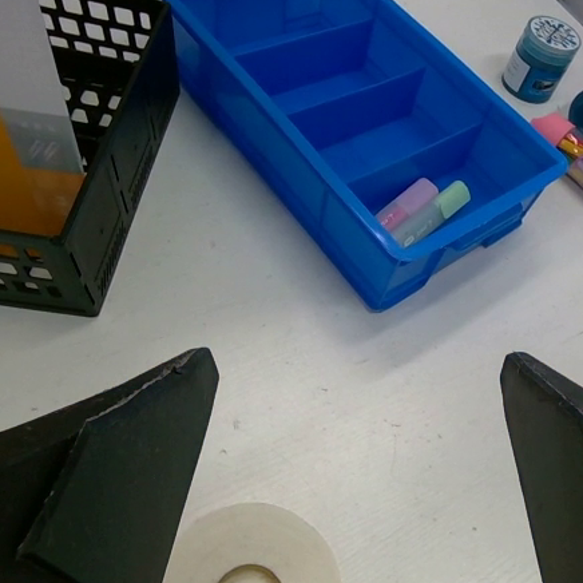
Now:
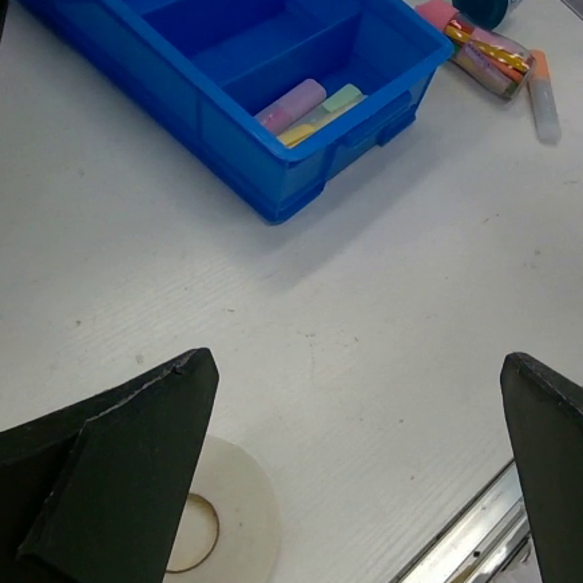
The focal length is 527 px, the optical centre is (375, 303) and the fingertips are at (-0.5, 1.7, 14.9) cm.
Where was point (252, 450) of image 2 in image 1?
[326, 533]
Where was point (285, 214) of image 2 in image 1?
[387, 304]
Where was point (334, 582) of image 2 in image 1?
out of view
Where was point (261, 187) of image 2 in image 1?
[369, 277]
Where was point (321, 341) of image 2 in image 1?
[405, 433]
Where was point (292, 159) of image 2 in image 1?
[404, 259]
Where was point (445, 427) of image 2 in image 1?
[519, 543]
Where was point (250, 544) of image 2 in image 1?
out of view
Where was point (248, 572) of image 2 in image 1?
out of view
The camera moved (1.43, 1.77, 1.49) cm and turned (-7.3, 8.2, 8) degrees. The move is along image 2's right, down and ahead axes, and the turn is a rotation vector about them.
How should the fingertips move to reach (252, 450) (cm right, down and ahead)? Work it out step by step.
Same point in image 1: (326, 533)
Lens distortion: small
With the camera's turn undone = (326, 533) rotated by (7.3, -8.2, -8) degrees = (280, 470)
Disparity in x = 280 − 252 = 28 px
Pixels from centre = 280 − 375 = -95 px
Depth = (focal length × move right − pixels from centre × move ahead) ÷ disparity = (527 × 1.43 − (-95) × 1.49) ÷ 28 = (753.61 − (-141.55)) ÷ 28 = 895.16 ÷ 28 = 32.0 cm
Right of the camera = (x − centre x) × depth ÷ focal length = (252 − 375) × 32.0 ÷ 527 = -7.5 cm
Down from the camera = (y − centre y) × depth ÷ focal length = (450 − 303) × 32.0 ÷ 527 = 8.9 cm
From the fingertips = (right, down, depth) − fingertips = (-7.5, 8.9, 32.0) − (-0.5, 1.7, 14.9) = (-7.0, 7.2, 17.1) cm
Would the fingertips close on that exact spot? no
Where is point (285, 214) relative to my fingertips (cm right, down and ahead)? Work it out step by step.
Same point in image 1: (387, 304)
Lens distortion: small
With the camera's turn undone = (387, 304) rotated by (7.3, -8.2, -8) degrees = (306, 240)
Disparity in y = 240 − 214 = 26 px
Pixels from centre = 240 − 303 = -63 px
Depth = (focal length × move down − pixels from centre × move ahead) ÷ disparity = (527 × 1.77 − (-63) × 1.49) ÷ 26 = (932.79 − (-93.87)) ÷ 26 = 1026.66 ÷ 26 = 39.5 cm
Right of the camera = (x − centre x) × depth ÷ focal length = (285 − 375) × 39.5 ÷ 527 = -6.7 cm
Down from the camera = (y − centre y) × depth ÷ focal length = (214 − 303) × 39.5 ÷ 527 = -6.7 cm
From the fingertips = (right, down, depth) − fingertips = (-6.7, -6.7, 39.5) − (-0.5, 1.7, 14.9) = (-6.2, -8.4, 24.6) cm
Would the fingertips close on that exact spot? no
